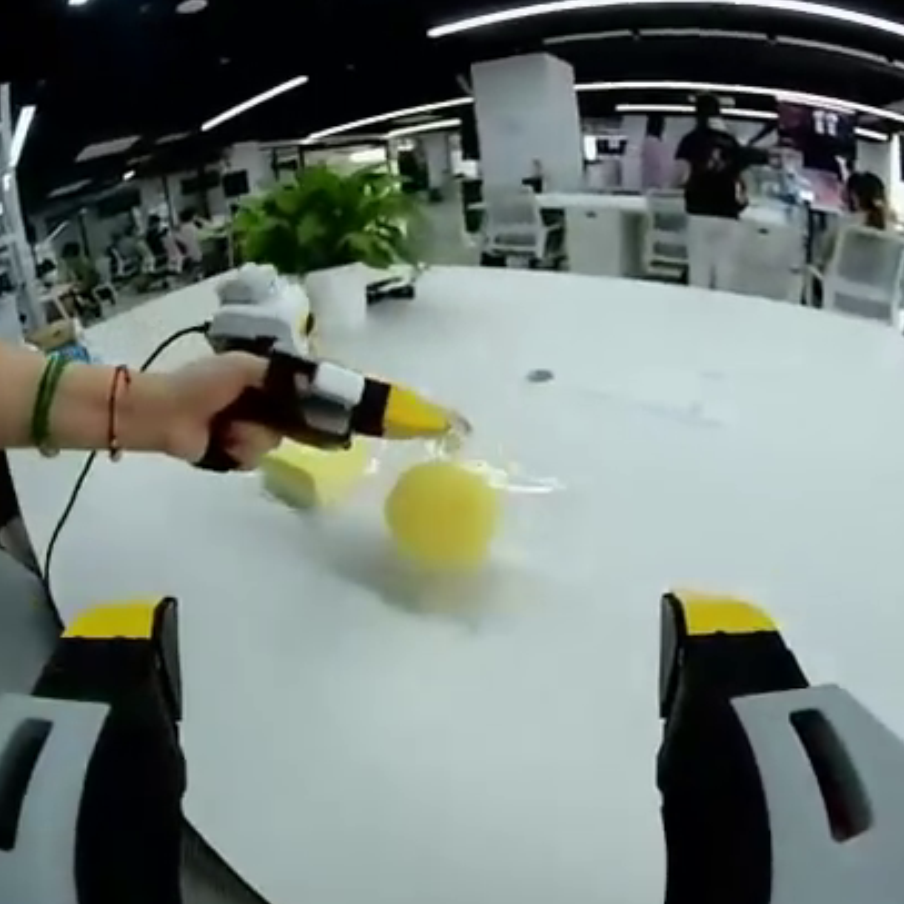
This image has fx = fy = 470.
> Name the smaller of the two real objects: the round yellow block at (443, 505) or the plant.
the round yellow block
> So in this shot, is the round yellow block at (443, 505) right or left of the flatter yellow block at (305, 476)?
right
> Answer farther or closer: relative to the camera, which way must the round yellow block at (443, 505) move to reach the plant?
farther
> Direction in the image for moving the plant to the round yellow block at (443, 505)? Answer up or down.
down
> Compared to the plant, which way vertically is the flatter yellow block at (305, 476) in the image, down or up?
down
> For the flatter yellow block at (305, 476) to reach the plant, which depth direction relative to the camera is needed: farther or closer?
farther
